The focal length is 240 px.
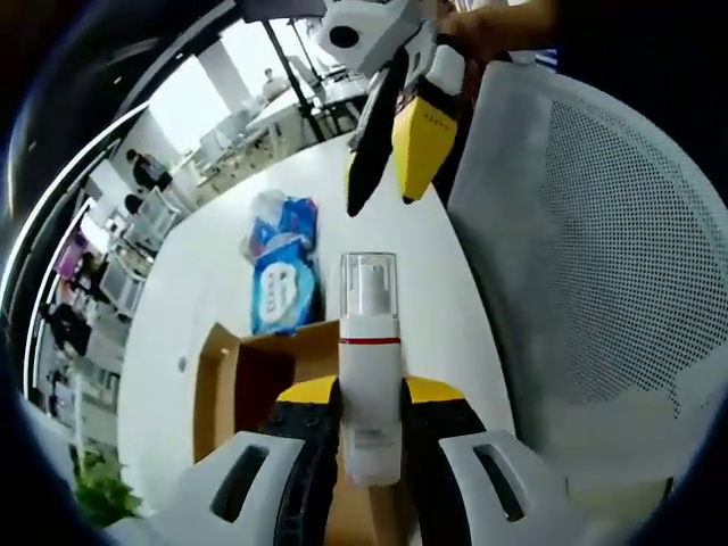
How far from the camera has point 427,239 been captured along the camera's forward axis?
0.371 metres

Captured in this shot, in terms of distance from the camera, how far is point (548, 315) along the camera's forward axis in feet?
0.647

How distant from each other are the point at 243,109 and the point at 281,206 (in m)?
4.195

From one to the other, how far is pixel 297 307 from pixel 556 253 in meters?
0.331

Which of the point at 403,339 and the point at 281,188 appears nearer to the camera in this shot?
the point at 403,339

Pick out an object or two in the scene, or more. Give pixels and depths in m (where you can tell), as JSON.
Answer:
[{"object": "white mesh chair", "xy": [614, 262]}, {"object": "cardboard shoe box", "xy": [245, 375], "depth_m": 0.243}, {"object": "blue wipes pack", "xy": [281, 287], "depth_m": 0.358}, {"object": "free white table", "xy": [205, 284], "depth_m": 0.505}, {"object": "white pump bottle", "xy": [370, 375], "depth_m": 0.098}]

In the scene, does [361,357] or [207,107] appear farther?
[207,107]

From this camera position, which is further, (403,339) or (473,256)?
(473,256)

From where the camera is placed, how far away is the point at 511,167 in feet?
0.743

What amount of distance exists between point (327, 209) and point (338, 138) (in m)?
0.379

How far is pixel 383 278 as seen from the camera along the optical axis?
0.372 ft

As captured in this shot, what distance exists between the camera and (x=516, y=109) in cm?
18.5

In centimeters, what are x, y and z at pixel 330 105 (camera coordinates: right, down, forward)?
(-14.9, -59.1, 69.9)

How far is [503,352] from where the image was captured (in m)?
0.272

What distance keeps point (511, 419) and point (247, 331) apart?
1.389 feet

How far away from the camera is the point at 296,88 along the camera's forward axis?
741mm

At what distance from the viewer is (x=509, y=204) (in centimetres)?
24.7

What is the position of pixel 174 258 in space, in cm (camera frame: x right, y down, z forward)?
(-74.7, -4.8, 68.1)
